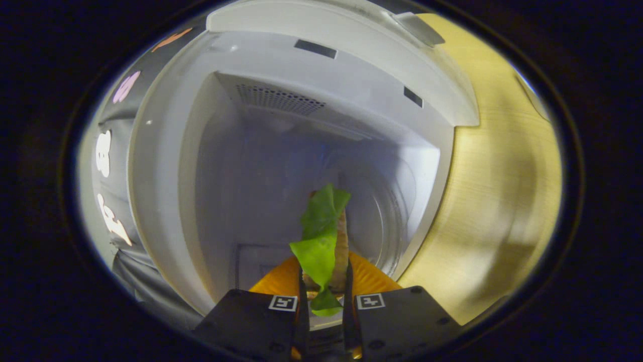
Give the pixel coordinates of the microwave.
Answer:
[281,150]

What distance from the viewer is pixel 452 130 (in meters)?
0.121

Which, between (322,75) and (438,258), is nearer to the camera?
(322,75)

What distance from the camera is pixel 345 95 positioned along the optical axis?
8.4cm

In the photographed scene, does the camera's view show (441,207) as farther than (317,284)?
Yes

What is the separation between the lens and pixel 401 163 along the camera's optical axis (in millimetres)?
155

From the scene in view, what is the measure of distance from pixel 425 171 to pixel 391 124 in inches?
2.54

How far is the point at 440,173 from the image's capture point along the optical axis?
12.4cm

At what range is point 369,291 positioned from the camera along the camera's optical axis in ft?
0.232

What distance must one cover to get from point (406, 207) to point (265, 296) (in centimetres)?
14.7

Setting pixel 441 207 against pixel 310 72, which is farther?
pixel 441 207

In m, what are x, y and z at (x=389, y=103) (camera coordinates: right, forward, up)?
(0.047, 0.093, 0.065)

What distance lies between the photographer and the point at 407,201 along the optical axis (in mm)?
145

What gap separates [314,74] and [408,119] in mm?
78

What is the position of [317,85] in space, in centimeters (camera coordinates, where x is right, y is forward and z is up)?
(-0.3, 7.7, 6.6)

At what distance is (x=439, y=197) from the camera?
13.4 centimetres

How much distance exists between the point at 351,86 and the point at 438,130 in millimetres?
97

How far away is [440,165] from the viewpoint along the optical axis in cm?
12.2

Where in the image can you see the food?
[323, 237]
